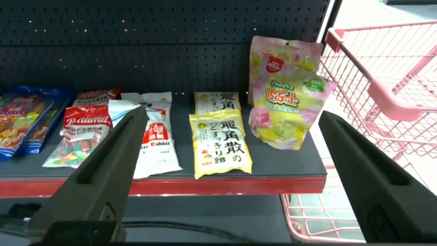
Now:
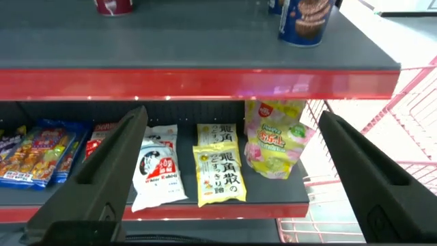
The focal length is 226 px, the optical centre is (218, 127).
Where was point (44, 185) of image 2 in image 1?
[10, 155]
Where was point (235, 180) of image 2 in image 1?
[238, 149]
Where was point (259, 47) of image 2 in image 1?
out of view
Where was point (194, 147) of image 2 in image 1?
[190, 116]
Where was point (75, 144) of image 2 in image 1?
[53, 112]
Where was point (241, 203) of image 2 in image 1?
[245, 175]
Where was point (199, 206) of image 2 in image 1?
[196, 177]
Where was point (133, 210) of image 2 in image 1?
hidden
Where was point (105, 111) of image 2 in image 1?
[88, 75]
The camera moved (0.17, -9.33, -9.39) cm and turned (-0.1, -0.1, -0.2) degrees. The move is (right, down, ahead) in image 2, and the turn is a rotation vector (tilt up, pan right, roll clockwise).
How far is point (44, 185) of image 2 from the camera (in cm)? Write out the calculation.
Same point in image 1: (10, 155)
Lens distortion: small
Corrected for the turn = (10, 155) rotated by (0.1, 0.1, 0.2) degrees = (11, 154)
Disparity in x = 11 - 44 = -33 px
Pixels from centre = 11 - 218 = -207 px
Depth = (focal length * move right - pixels from centre * move ahead) / disparity = (226 * 0.17 - (-207) * (-9.39)) / (-33) = (38.42 - 1943.73) / (-33) = -1905.31 / (-33) = 57.7 cm
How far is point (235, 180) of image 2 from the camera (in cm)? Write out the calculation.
Same point in image 1: (238, 149)
Lens distortion: small
Corrected for the turn = (238, 149) rotated by (0.1, 0.1, 0.2) degrees = (238, 149)
Disparity in y = 149 - 180 = -31 px
Pixels from centre = 149 - 127 = 22 px
Depth = (focal length * move down - pixels from centre * move ahead) / disparity = (226 * (-9.33) - 22 * (-9.39)) / (-31) = (-2108.58 - (-206.58)) / (-31) = -1902 / (-31) = 61.4 cm
